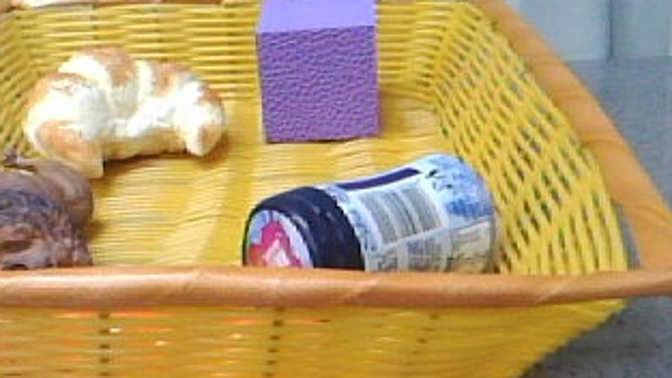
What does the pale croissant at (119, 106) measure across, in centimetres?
5.5 centimetres.
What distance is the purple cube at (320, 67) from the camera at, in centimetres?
52.6 centimetres.
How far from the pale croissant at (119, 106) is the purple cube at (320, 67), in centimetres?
10.2 centimetres.
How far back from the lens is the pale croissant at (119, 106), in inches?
20.4 inches.
